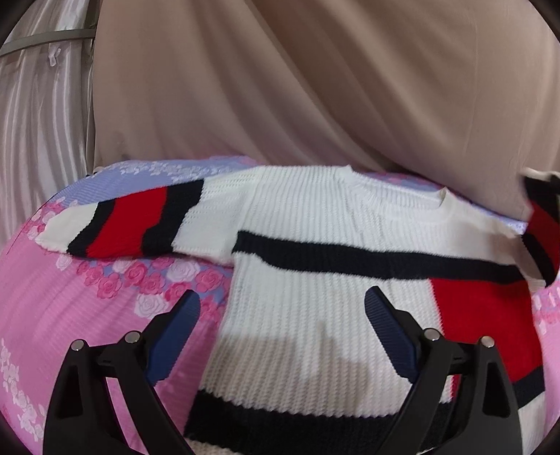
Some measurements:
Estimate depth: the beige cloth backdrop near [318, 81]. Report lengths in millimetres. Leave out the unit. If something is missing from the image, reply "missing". 339
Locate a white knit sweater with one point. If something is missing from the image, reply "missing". [318, 281]
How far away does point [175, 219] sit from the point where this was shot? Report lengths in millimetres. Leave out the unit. 247
